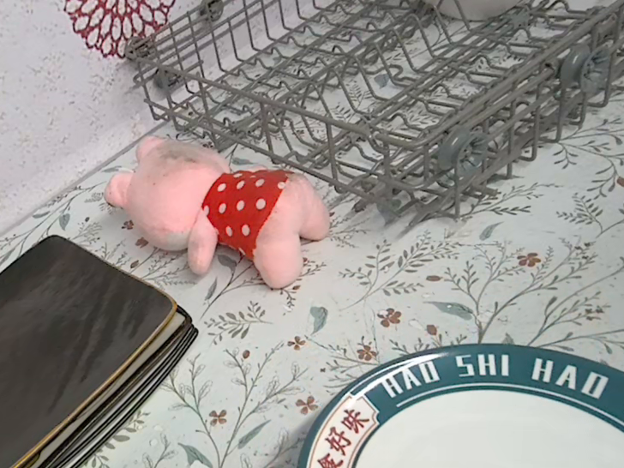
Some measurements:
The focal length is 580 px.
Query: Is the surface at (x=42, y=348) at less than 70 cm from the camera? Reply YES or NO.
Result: YES
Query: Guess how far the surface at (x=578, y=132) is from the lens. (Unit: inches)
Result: 24 in
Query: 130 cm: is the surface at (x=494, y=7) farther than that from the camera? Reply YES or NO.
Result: NO
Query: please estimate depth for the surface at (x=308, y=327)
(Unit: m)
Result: 0.47 m
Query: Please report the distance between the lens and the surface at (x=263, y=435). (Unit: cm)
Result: 40 cm
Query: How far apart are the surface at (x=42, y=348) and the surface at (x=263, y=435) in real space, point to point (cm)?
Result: 18 cm
